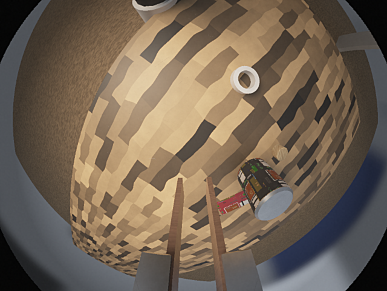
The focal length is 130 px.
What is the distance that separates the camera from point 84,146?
0.795 feet

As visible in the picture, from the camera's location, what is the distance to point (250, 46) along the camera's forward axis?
0.581ft

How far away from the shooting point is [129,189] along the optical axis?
28.2 cm

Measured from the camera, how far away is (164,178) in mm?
268

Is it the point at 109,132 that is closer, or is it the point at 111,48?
the point at 109,132

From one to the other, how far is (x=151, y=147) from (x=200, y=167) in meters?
0.104

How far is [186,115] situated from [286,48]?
261mm

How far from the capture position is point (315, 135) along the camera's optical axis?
235 millimetres

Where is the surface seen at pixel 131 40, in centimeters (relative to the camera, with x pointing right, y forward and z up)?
(-11.7, 17.0, 19.8)

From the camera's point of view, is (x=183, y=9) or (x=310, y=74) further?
(x=310, y=74)

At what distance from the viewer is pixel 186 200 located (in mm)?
290

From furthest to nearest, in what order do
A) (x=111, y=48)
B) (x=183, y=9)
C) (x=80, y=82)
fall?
1. (x=80, y=82)
2. (x=111, y=48)
3. (x=183, y=9)

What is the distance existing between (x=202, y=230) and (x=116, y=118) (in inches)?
14.65

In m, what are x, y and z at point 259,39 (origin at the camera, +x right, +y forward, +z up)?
(0.127, 0.169, 0.204)

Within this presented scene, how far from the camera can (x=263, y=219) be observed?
6.70 inches

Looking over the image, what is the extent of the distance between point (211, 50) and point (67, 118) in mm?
1885

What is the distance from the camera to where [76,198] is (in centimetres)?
31.1
